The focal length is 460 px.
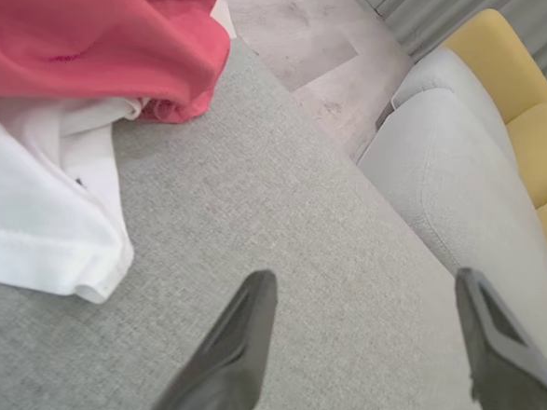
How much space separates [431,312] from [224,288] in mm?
196

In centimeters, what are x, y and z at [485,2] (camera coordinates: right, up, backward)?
(152.4, 147.6, -317.9)

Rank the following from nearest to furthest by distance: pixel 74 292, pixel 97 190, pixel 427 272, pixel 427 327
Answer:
pixel 74 292 < pixel 97 190 < pixel 427 327 < pixel 427 272

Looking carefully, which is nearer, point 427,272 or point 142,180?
point 142,180

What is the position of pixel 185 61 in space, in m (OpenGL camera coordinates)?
(-0.037, 0.062, -0.217)

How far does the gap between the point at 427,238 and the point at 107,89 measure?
523 mm

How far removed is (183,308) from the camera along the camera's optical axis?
196mm

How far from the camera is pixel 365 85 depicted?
82.28 inches

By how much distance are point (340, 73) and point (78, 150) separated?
1822 millimetres

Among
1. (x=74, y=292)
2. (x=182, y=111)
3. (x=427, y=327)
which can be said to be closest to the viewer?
(x=74, y=292)

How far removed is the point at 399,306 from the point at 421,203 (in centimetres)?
37.6

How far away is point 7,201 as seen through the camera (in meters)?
0.163

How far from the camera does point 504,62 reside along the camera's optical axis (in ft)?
8.241

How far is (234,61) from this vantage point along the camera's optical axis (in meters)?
0.374

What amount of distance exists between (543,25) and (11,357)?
3.821 meters

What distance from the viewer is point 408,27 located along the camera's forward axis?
343.2 centimetres

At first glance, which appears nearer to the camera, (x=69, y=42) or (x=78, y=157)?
(x=69, y=42)

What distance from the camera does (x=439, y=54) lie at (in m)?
2.271

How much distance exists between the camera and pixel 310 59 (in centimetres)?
174.6

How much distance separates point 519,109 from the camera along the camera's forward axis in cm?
253.2

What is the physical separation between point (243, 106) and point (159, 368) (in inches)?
8.09

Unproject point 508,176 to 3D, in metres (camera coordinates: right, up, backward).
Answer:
(0.662, 0.086, -1.206)

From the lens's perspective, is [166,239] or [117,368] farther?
[166,239]
